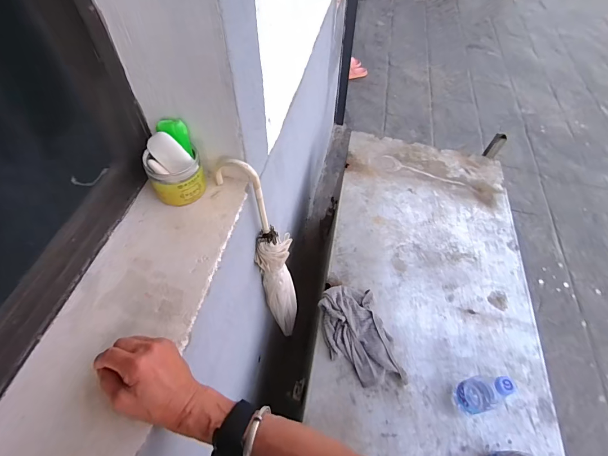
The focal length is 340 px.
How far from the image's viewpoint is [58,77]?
1.298 ft

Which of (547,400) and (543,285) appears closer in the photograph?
(547,400)

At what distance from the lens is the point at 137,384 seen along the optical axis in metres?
0.36

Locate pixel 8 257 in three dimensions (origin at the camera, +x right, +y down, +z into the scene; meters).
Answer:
(-0.330, 0.033, 0.376)

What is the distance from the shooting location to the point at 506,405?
82.9 cm

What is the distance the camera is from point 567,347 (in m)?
1.56

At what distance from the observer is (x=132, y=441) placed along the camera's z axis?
1.243 feet

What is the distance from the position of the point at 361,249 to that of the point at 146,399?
73.6 centimetres

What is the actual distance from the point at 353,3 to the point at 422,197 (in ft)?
3.74

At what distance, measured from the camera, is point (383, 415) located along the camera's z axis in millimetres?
783

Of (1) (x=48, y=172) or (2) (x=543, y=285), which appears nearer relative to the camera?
(1) (x=48, y=172)

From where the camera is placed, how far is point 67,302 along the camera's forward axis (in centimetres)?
45.9

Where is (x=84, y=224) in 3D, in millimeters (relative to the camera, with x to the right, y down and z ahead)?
(-310, -5, 477)

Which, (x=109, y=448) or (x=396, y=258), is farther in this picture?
(x=396, y=258)

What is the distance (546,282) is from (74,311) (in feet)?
6.40

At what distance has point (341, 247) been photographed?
1.00m

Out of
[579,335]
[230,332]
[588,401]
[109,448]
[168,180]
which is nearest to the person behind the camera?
[109,448]

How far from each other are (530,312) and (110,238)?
103.9 cm

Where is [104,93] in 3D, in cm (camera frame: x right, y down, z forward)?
(-27.4, -18.5, 46.0)

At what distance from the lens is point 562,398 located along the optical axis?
1.42 metres

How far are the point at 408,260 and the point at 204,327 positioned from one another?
684 millimetres

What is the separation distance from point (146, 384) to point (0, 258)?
212 mm

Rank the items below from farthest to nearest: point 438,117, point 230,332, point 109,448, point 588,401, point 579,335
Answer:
point 438,117, point 579,335, point 588,401, point 230,332, point 109,448
